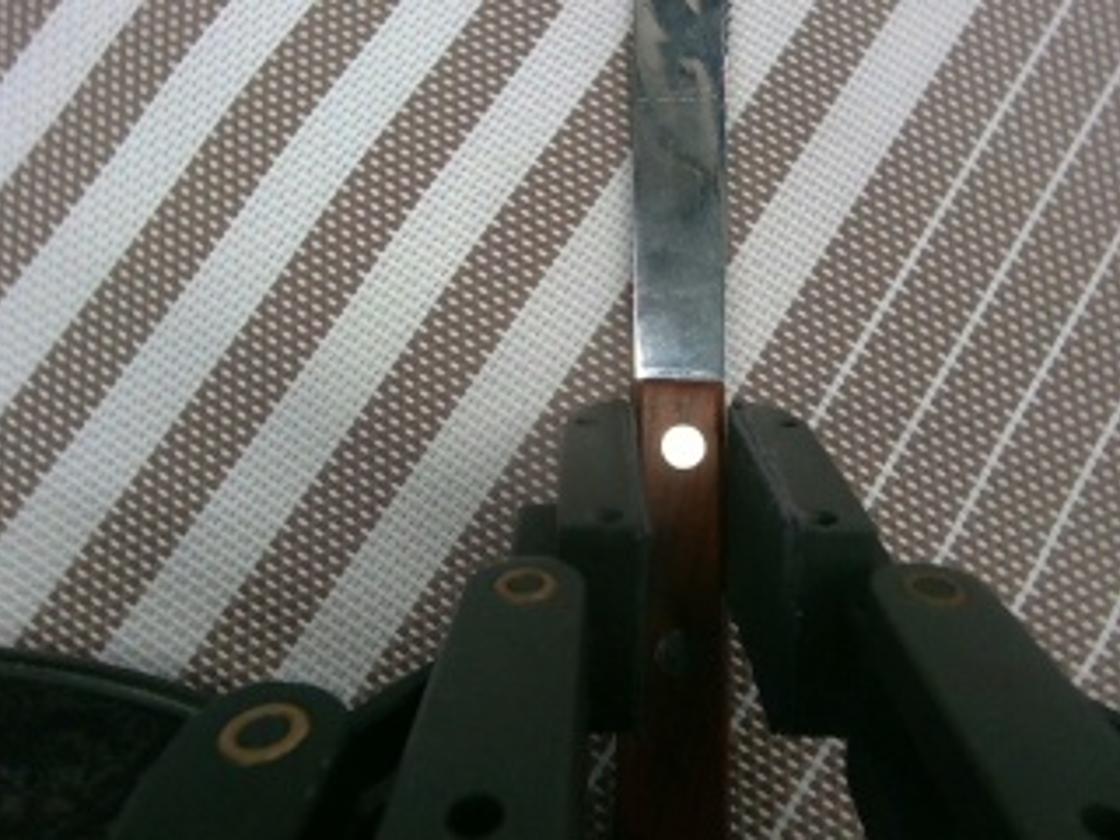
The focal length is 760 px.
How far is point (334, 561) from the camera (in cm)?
11.1
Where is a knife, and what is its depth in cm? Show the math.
Location: (673, 754)
Edges: (638, 418), (722, 418)
Size in pixels = 722 - 638 = 84 px
Physical size ≈ 1.0 cm
Depth = focal length × physical size / size in pixels = 760 × 1.0 / 84 = 9.0 cm
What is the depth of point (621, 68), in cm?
12.2
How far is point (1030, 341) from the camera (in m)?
0.118
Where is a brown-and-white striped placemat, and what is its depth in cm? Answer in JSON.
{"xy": [250, 215], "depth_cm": 11.8}
